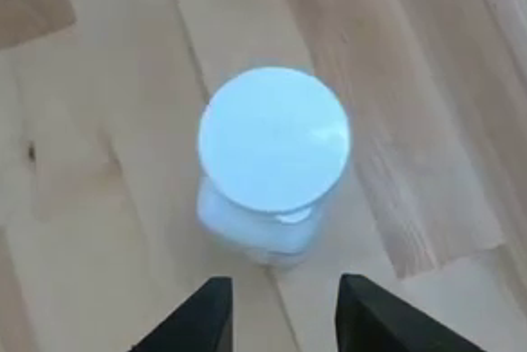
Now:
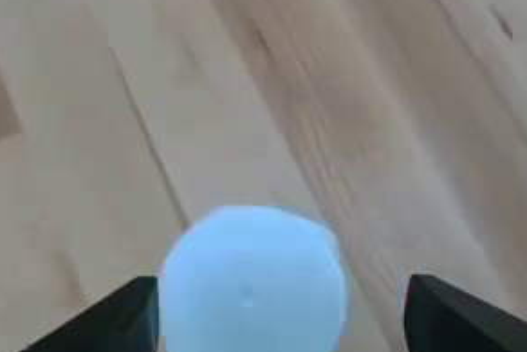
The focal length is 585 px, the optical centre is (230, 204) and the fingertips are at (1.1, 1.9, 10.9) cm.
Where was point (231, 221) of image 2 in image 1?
[265, 73]
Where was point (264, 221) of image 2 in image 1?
[291, 80]
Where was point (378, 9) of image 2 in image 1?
out of view
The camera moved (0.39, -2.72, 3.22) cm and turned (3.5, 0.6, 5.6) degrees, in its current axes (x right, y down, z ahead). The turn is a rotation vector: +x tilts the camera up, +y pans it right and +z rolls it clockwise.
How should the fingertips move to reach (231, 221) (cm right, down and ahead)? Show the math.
Same point in image 1: (265, 73)
Lens distortion: small
Corrected for the turn = (265, 73) rotated by (-3.5, -0.6, -5.6) degrees = (247, 108)
Parallax in y = 108 - 221 = -113 px
Pixels from centre = 108 - 204 = -96 px
Depth = (focal length * move down - pixels from centre * move ahead) / parallax = (585 * (-2.72) - (-96) * 3.22) / (-113) = (-1591.2 - (-309.12)) / (-113) = -1282.08 / (-113) = 11.3 cm
Right of the camera = (x - centre x) * depth / focal length = (231 - 230) * 11.3 / 585 = 0.0 cm
Down from the camera = (y - centre y) * depth / focal length = (221 - 204) * 11.3 / 585 = 0.3 cm
From the fingertips = (right, down, depth) - fingertips = (0.0, 0.3, 11.3) - (1.1, 1.9, 10.9) = (-1.1, -1.6, 0.4) cm
Between the fingers? maybe
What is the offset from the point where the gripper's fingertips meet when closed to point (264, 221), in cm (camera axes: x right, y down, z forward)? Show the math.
Same point in image 1: (291, 80)
Lens distortion: small
Corrected for the turn = (291, 80) rotated by (-3.5, -0.6, -5.6) degrees = (274, 112)
Parallax in y = 112 - 221 = -109 px
Pixels from centre = 112 - 204 = -92 px
Depth = (focal length * move down - pixels from centre * move ahead) / parallax = (585 * (-2.72) - (-92) * 3.22) / (-109) = (-1591.2 - (-296.24)) / (-109) = -1294.96 / (-109) = 11.9 cm
Right of the camera = (x - centre x) * depth / focal length = (264 - 230) * 11.9 / 585 = 0.7 cm
Down from the camera = (y - centre y) * depth / focal length = (221 - 204) * 11.9 / 585 = 0.3 cm
From the fingertips = (right, down, depth) - fingertips = (0.7, 0.3, 11.9) - (1.1, 1.9, 10.9) = (-0.4, -1.6, 1.0) cm
Between the fingers? maybe
